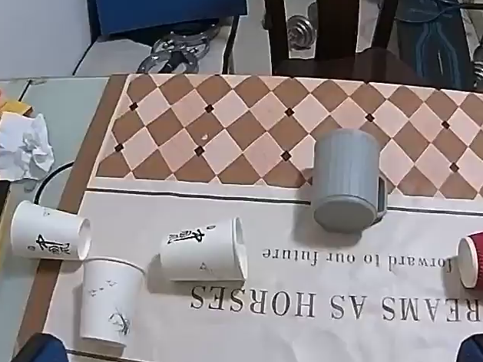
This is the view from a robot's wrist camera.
To push the grey mug at (x=346, y=179) toward the white paper cup at (x=204, y=248), should I put my hand on the left or right side of the grey mug at (x=346, y=179), as seen from the camera?
A) left
B) right
=> B
Moving a pointer leftward across the image, is the grey mug at (x=346, y=179) reached after the white paper cup at (x=204, y=248)?
A) yes
B) no
=> B
